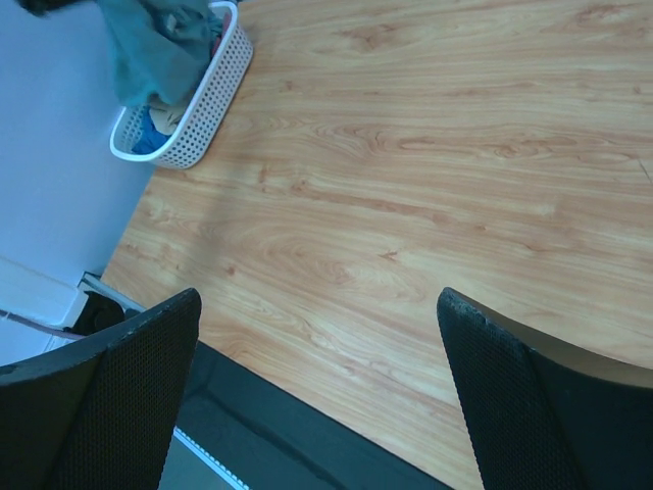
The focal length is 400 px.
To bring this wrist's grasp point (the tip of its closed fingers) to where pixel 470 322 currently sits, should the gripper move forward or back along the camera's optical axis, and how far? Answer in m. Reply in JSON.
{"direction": "back", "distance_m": 0.031}

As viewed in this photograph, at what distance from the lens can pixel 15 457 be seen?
0.063 metres

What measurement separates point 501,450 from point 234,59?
0.795 m

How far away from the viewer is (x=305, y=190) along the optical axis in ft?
1.967

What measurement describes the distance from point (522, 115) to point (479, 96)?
65 millimetres

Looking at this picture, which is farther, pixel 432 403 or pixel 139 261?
pixel 139 261

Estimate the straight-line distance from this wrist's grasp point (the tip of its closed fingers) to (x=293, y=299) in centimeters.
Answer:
39.7

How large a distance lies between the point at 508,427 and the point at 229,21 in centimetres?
82.8

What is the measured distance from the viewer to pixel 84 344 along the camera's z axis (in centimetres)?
9.2

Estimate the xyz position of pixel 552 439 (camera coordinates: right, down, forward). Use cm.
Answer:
(4.5, 3.8, 7.6)

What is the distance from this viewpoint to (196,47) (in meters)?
0.706

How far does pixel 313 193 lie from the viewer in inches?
23.16

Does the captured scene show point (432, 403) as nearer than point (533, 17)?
Yes

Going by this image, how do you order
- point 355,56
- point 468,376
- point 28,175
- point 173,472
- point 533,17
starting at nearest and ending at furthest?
point 468,376 → point 533,17 → point 173,472 → point 355,56 → point 28,175

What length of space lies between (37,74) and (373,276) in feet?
2.304

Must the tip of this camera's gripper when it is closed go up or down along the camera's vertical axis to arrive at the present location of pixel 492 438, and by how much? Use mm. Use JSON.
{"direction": "down", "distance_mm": 31}

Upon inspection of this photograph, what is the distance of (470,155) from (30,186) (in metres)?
0.768

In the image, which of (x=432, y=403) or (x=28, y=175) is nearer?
(x=432, y=403)

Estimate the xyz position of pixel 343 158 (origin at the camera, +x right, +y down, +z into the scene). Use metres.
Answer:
(0.031, -0.124, 0.583)

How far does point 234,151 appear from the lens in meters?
0.724

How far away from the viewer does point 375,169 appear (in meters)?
0.546

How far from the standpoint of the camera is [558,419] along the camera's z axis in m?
0.074

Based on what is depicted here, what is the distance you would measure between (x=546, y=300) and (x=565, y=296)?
0.017 meters

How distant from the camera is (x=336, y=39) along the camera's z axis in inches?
27.12

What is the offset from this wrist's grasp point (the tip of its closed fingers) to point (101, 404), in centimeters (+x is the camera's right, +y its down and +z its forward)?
(-4.5, 1.4, -6.7)

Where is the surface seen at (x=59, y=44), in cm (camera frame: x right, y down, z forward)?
(-48.1, -36.5, 71.5)

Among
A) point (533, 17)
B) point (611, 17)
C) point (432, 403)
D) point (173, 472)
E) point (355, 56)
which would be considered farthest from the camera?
point (355, 56)
